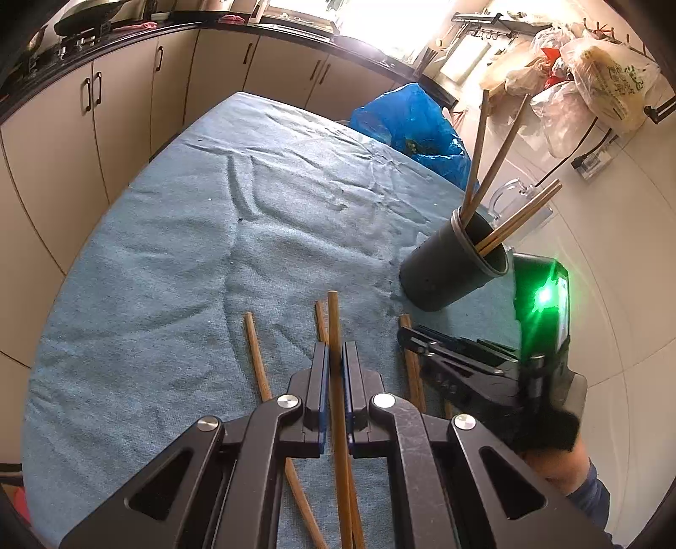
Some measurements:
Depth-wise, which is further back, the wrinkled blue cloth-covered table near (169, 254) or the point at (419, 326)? Probably the point at (419, 326).
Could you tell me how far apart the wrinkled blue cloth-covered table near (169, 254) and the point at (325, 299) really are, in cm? 14.6 cm
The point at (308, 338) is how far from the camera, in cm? Maybe 20.9 cm.
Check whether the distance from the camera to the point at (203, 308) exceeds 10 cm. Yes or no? yes
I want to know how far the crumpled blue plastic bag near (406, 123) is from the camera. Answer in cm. The camera is 65.5 cm from the crumpled blue plastic bag near (406, 123).
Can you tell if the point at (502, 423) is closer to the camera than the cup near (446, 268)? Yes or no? yes
